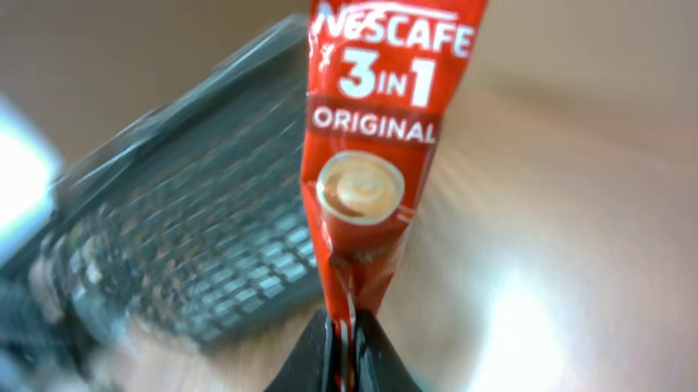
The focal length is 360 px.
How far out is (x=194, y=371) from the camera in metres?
0.509

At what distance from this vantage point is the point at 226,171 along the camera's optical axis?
0.341 m

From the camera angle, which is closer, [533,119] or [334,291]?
[334,291]

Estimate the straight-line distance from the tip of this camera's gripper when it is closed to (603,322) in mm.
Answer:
249

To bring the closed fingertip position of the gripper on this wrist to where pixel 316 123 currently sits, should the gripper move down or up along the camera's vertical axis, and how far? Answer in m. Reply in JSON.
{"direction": "up", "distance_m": 0.051}

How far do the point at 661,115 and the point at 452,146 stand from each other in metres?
0.236

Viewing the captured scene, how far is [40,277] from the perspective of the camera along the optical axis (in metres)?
0.364

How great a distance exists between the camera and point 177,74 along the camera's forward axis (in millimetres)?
804

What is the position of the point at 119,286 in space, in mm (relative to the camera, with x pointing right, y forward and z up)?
(-246, 381, -100)

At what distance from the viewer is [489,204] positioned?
15.69 inches

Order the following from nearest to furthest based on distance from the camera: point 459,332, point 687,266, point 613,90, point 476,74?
point 687,266, point 459,332, point 613,90, point 476,74

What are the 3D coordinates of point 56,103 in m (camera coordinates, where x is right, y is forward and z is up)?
(-0.640, 0.774, 0.201)

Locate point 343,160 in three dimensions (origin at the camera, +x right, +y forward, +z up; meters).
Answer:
(-0.001, 0.080, 0.008)

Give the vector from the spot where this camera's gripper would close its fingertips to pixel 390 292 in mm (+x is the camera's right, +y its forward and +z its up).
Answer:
(51, 299, -74)

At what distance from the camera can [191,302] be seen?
1.360ft

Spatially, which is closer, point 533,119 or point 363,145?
point 363,145

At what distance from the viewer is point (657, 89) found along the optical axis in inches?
13.54

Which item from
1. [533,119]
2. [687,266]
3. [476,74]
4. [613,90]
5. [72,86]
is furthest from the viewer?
[72,86]

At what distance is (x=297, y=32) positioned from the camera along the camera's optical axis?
0.306 metres

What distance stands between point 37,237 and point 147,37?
1.923ft

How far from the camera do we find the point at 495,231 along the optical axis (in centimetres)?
36.6

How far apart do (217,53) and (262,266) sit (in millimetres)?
598

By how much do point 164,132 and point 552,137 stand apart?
16.23 inches

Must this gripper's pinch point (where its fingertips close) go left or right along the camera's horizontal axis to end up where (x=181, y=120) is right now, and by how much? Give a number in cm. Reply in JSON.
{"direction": "left", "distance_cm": 13.8}

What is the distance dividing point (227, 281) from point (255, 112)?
0.672 ft

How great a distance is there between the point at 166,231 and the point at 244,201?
0.085 metres

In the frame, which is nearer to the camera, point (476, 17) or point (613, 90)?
point (476, 17)
